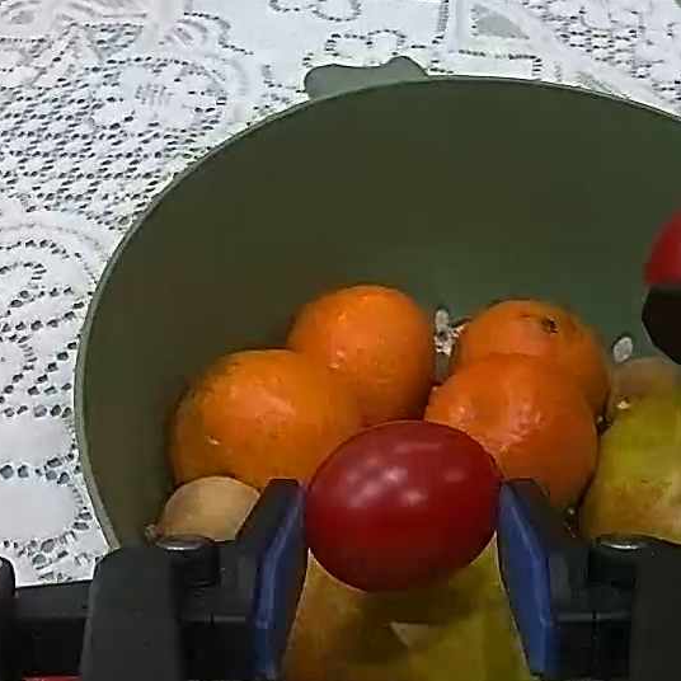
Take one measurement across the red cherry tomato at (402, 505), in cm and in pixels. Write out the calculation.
True span ~ 2.8 cm
Edge pixels: (402, 421), (402, 593)
Apparent span = 593 - 421 = 172 px
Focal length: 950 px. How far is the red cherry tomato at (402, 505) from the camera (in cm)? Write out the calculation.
Distance = focal length * true span / apparent span = 950 * 2.8 / 172 = 15.5 cm
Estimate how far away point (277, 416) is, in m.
0.205
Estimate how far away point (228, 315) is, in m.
0.235
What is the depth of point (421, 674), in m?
0.168
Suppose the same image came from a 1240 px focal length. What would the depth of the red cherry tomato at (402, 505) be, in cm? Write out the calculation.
Distance = focal length * true span / apparent span = 1240 * 2.8 / 172 = 20.2 cm
